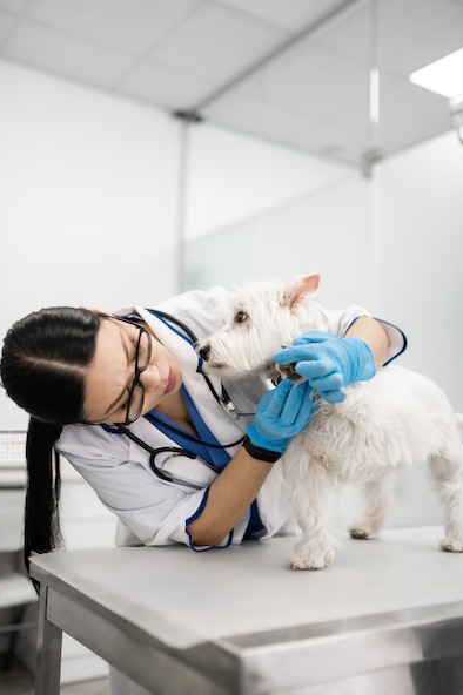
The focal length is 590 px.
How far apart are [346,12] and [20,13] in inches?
63.5

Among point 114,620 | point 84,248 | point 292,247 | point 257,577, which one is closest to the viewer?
point 114,620

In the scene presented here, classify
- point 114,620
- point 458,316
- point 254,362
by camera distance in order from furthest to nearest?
point 458,316
point 254,362
point 114,620

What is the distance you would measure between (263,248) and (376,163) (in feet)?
2.89

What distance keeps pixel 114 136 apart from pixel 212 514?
322 centimetres

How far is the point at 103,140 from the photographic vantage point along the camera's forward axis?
12.1 ft

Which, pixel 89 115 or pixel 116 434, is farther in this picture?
pixel 89 115

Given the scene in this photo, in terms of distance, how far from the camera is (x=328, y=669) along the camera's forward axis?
56 cm

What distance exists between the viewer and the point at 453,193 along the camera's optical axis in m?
2.02

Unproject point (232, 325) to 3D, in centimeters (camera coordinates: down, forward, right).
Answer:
(-4, 112, 0)

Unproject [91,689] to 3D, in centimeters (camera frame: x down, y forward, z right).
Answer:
(119, 204, -49)

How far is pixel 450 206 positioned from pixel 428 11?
1.03m

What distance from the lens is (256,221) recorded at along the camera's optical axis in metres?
3.35

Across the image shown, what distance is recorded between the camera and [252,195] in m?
3.63

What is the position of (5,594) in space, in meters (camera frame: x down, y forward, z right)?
(1.00, 2.39, -0.92)

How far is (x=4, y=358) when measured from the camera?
0.99 meters

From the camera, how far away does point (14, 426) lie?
2.99 metres

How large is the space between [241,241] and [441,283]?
164 centimetres

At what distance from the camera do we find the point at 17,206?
3.37 m

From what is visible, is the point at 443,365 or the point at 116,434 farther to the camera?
the point at 443,365

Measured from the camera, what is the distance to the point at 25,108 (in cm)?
344

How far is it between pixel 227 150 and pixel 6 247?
5.00ft

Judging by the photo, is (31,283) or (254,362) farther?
(31,283)
